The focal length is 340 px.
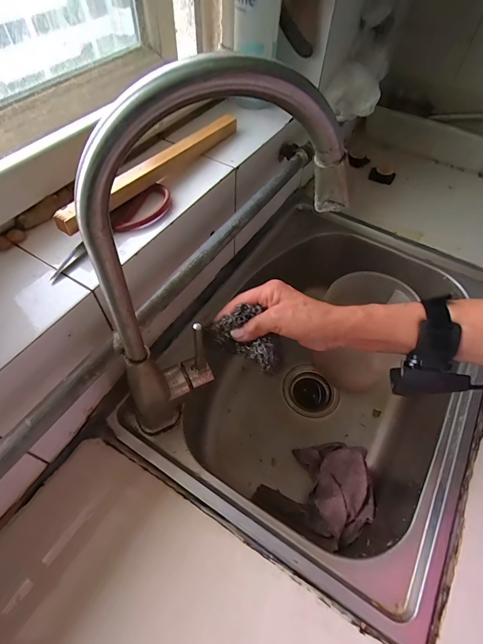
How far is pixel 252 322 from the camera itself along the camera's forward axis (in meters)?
0.379

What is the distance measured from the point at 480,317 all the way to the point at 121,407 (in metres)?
0.406

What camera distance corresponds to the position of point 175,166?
0.469 meters

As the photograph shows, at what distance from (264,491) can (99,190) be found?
0.517 meters

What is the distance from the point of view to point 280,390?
669 mm

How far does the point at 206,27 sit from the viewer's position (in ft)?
1.720

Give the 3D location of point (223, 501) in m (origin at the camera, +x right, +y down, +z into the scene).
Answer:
(-0.020, 0.198, 0.377)

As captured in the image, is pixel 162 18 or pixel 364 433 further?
pixel 364 433

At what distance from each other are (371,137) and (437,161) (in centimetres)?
16.0

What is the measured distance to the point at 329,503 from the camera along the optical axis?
0.488m

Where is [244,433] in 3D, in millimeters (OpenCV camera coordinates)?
(6, 201, 615)

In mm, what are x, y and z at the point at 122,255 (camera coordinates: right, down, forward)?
(-123, -68, 351)

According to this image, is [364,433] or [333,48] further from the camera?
[364,433]

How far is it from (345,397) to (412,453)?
5.72 inches

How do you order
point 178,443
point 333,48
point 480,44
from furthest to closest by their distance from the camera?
1. point 480,44
2. point 333,48
3. point 178,443

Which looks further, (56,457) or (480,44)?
(480,44)

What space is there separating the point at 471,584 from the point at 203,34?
81.8 centimetres

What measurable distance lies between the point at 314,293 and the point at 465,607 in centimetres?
54.5

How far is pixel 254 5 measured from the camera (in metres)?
0.428

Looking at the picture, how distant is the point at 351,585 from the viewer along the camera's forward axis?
34.7 cm

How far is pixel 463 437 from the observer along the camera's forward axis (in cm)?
43.5

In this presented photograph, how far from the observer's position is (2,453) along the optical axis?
0.866 feet

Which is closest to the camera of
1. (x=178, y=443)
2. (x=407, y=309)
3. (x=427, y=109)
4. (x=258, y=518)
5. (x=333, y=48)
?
(x=407, y=309)
